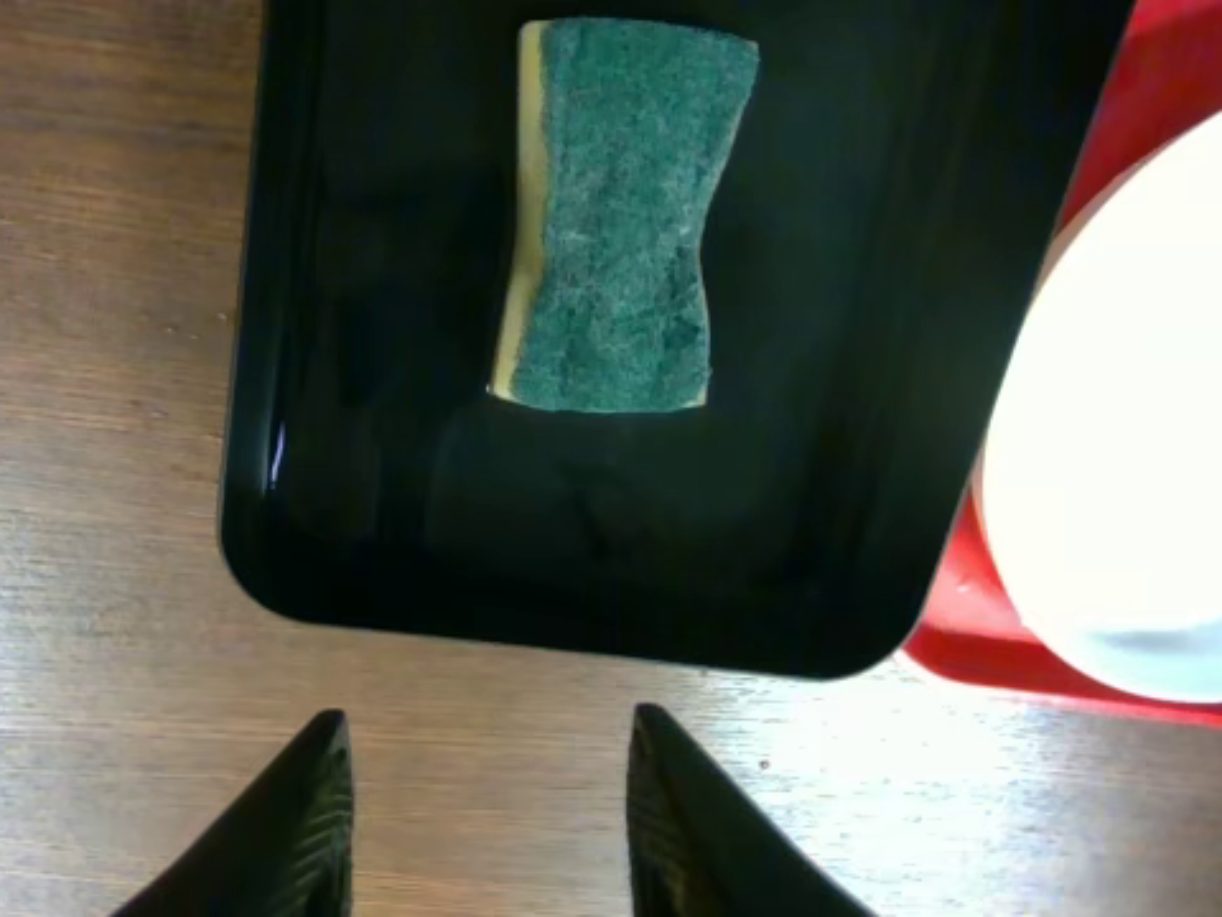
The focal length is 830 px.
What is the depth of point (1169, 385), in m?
0.249
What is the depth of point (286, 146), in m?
0.199
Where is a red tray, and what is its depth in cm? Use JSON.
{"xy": [1210, 49], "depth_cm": 22.3}
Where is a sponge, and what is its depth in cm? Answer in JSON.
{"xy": [632, 90], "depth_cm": 18.7}
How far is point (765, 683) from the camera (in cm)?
27.6
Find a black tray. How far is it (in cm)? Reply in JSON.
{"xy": [711, 536], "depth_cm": 25.5}
